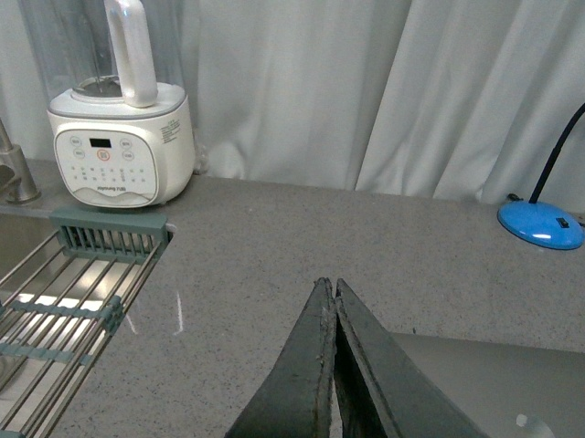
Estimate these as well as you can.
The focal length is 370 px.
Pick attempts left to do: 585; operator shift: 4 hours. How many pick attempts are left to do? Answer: 585 pick attempts
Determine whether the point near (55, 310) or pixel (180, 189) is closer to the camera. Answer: the point near (55, 310)
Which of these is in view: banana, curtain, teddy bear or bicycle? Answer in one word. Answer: Curtain
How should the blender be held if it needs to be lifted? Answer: Upright, with its base supported
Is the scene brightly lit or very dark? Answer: Brightly lit
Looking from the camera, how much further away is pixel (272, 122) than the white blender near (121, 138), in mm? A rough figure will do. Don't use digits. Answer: one hundred forty-seven millimetres
